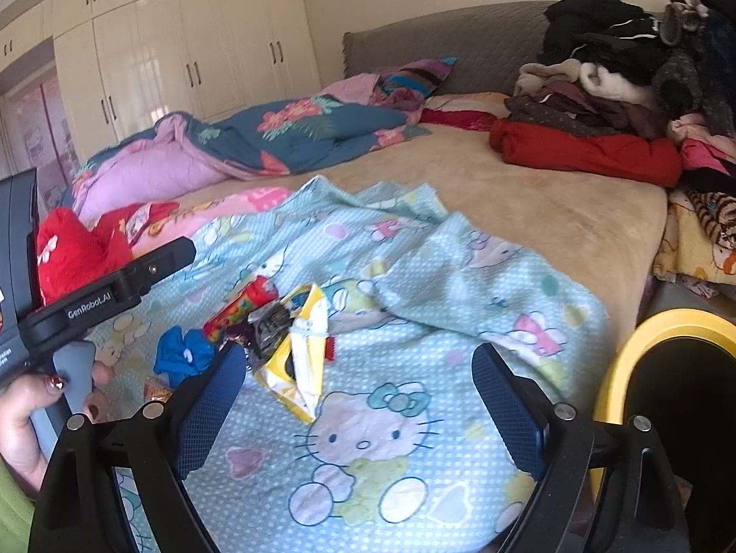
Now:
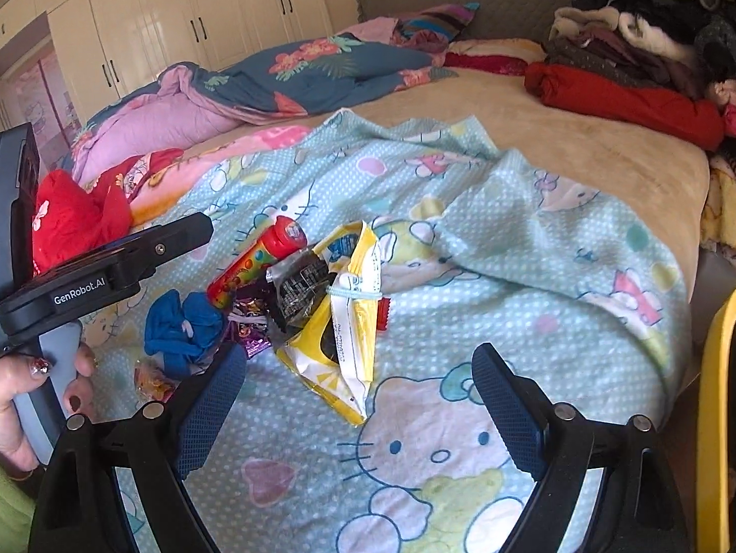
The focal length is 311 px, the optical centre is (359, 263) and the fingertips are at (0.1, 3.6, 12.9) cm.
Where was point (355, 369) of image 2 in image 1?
[308, 385]
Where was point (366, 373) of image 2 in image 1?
[316, 388]
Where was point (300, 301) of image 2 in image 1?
[272, 337]
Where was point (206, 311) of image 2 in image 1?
[202, 343]
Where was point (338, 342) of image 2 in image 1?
[296, 366]
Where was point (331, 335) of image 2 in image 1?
[291, 361]
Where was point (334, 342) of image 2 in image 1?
[293, 366]
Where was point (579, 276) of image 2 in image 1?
[481, 320]
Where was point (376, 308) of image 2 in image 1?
[324, 343]
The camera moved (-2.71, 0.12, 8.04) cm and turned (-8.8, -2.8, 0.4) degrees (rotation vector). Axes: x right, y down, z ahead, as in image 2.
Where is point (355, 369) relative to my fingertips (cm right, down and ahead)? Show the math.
In image 1: (308, 385)
Lens distortion: too large to triangulate
Depth ≈ 16.9 cm
Right of the camera ≈ -0.2 cm
Down from the camera ≈ 6.0 cm
From the fingertips = (right, down, depth) - fingertips = (-0.2, 6.0, 16.9) - (0.1, 3.6, 12.9) = (-0.3, 2.4, 4.0) cm
Between the fingers? no
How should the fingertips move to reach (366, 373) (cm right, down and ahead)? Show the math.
In image 1: (316, 388)
Lens distortion: too large to triangulate
Depth ≈ 17.1 cm
Right of the camera ≈ 0.4 cm
Down from the camera ≈ 6.3 cm
From the fingertips = (right, down, depth) - fingertips = (0.4, 6.3, 17.1) - (0.1, 3.6, 12.9) = (0.3, 2.7, 4.2) cm
Between the fingers? no
